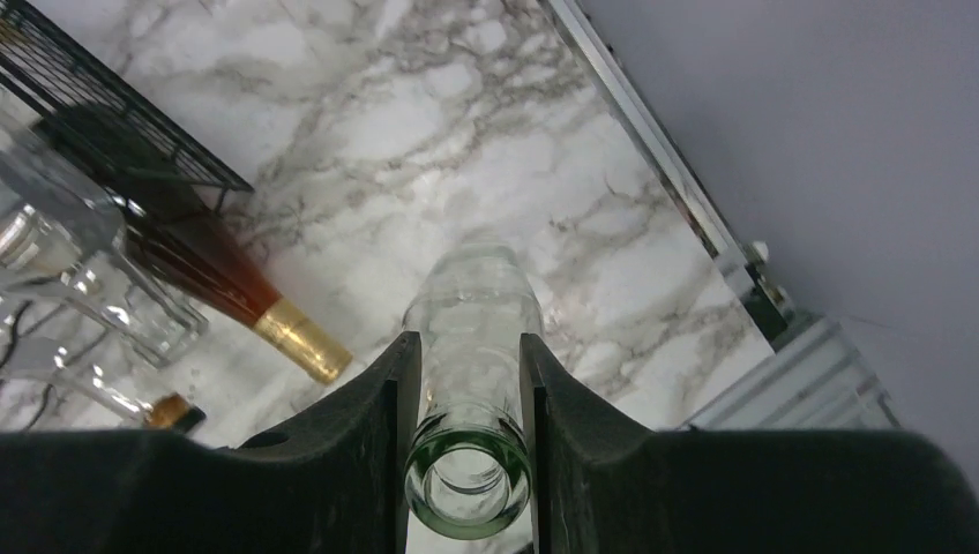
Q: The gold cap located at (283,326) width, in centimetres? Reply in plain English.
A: 2.7 centimeters
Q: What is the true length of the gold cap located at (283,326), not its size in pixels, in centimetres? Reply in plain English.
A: That's around 6.1 centimeters.
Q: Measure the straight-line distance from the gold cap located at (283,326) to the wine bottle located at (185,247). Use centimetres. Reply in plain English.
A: Looks like 7.5 centimeters.
